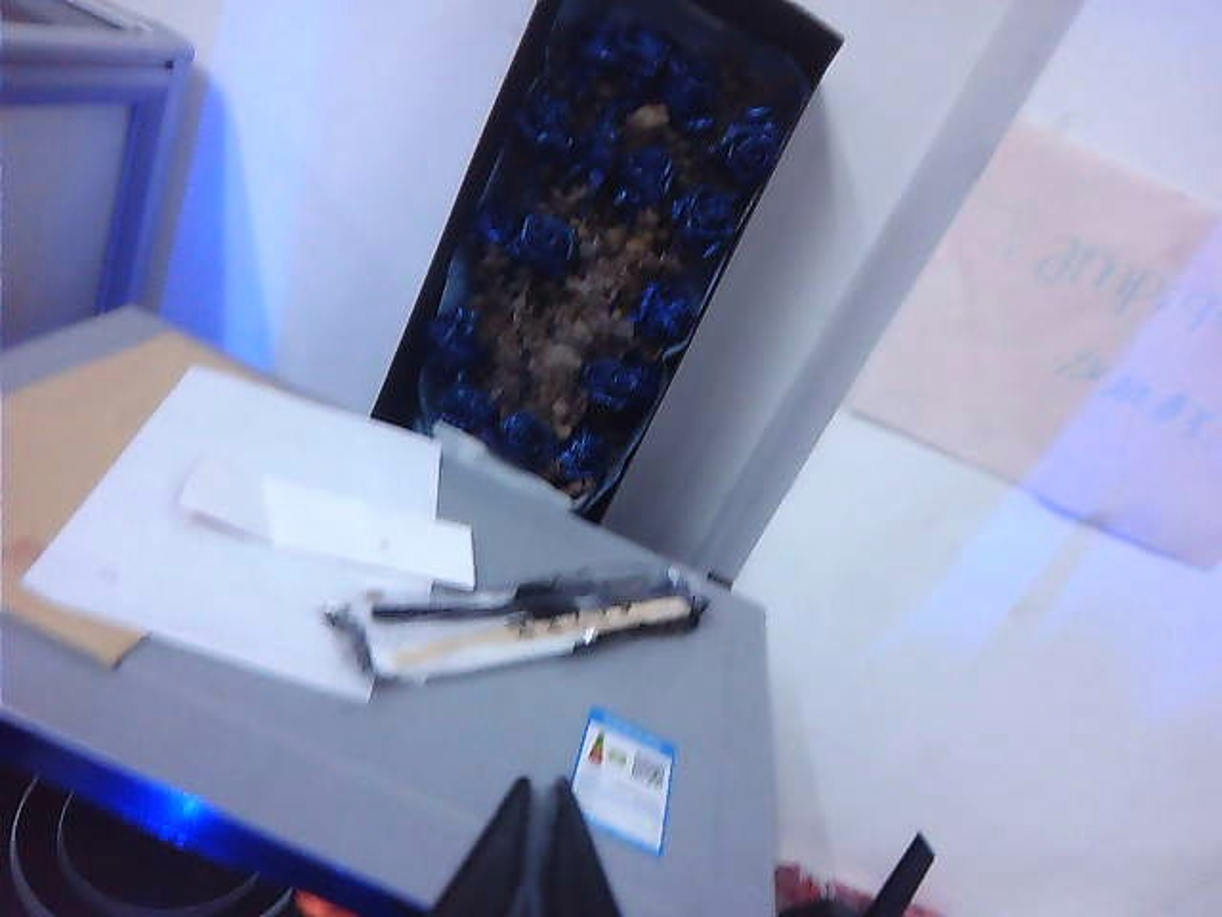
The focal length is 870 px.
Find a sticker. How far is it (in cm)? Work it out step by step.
Location: (625, 772)
Opposite edges: (576, 767), (669, 794)
Size in the image = √((669 − 576)² + (794 − 767)²) = 97 px
Real size ≈ 4.5 cm
Depth = focal length × real size / size in the image = 870 × 4.5 / 97 = 40.4 cm
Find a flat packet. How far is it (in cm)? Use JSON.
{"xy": [516, 618], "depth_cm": 43.1}
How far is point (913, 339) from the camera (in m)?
0.59
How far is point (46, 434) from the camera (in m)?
0.41
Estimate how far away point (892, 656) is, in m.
0.69
